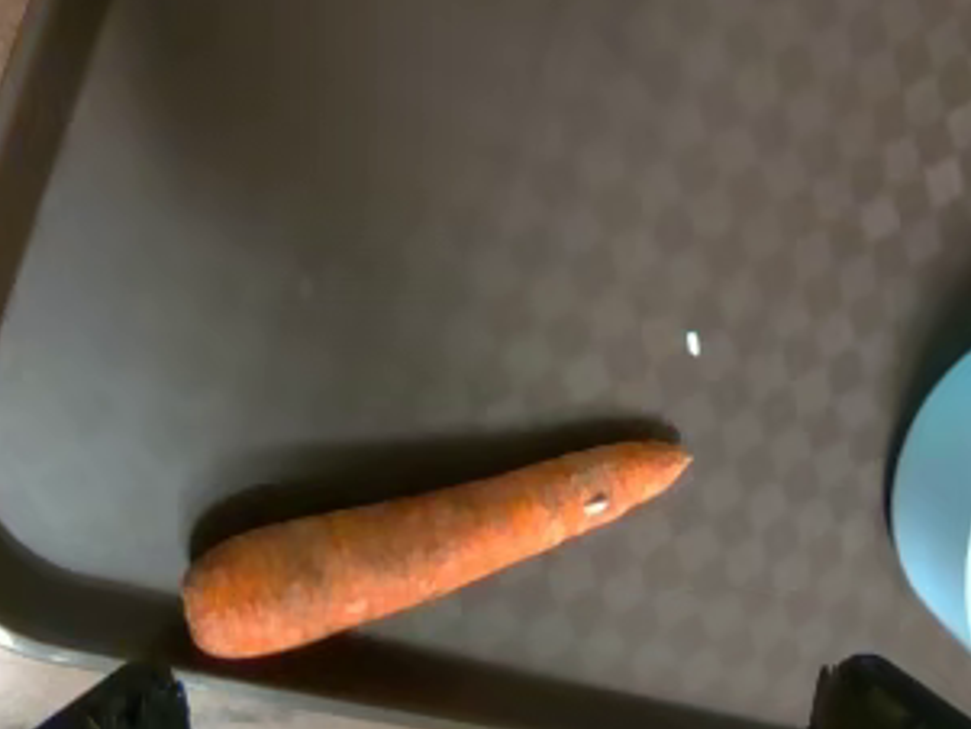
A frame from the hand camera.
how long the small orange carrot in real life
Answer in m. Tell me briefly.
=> I make the small orange carrot about 0.116m.
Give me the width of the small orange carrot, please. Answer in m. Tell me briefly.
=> I'd put it at 0.023m.
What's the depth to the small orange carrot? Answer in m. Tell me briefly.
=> 0.231m or so.
